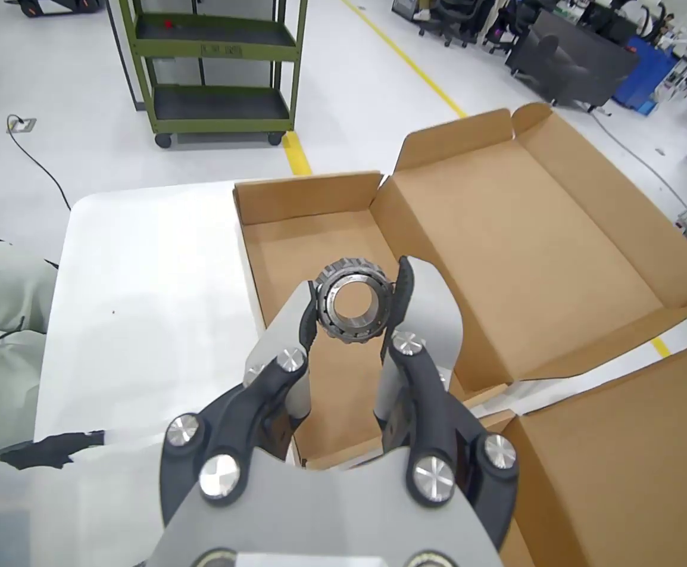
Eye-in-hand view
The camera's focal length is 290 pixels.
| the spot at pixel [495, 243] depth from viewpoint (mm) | 341 |
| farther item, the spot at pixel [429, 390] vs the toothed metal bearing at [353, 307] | toothed metal bearing at [353, 307] |
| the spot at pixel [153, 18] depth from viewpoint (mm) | 1050 |
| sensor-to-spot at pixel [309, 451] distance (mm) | 268 |
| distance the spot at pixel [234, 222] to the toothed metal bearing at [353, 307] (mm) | 208 |
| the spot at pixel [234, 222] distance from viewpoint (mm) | 398 |
